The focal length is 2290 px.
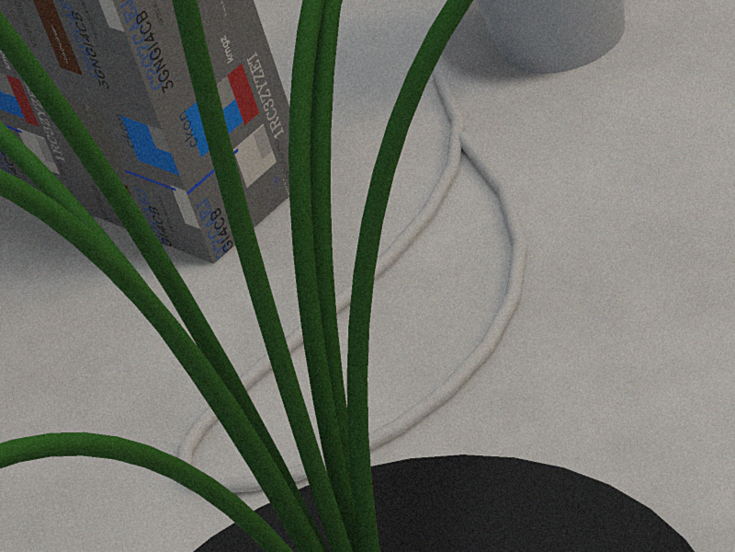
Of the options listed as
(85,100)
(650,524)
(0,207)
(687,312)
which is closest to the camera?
(650,524)

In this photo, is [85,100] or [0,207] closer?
[85,100]

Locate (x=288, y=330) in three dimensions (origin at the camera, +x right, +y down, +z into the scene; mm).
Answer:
(-27, 19, 803)

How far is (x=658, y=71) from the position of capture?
865 millimetres

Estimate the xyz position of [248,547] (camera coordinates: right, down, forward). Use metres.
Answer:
(-0.028, 0.063, 0.534)

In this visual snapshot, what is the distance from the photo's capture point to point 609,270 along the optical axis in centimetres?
78.4

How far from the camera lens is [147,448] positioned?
15.68 inches

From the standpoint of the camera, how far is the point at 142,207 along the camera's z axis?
852mm

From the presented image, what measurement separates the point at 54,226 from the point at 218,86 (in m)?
0.439

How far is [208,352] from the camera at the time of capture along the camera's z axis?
16.65 inches

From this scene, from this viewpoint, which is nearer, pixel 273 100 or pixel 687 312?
pixel 687 312

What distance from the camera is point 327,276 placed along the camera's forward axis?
436mm

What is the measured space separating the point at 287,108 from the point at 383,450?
0.528ft

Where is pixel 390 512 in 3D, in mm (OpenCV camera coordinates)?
(5, 55, 531)

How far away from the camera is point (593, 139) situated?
0.843 metres

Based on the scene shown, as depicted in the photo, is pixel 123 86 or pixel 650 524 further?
pixel 123 86

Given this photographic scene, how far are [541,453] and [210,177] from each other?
0.177 metres

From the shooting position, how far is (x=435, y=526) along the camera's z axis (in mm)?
524

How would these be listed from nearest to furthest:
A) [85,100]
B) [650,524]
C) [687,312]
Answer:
[650,524], [687,312], [85,100]

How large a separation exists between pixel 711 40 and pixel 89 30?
0.240 m

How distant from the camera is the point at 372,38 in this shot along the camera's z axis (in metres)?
0.932

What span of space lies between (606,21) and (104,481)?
26.6cm

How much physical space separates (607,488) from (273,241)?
343mm
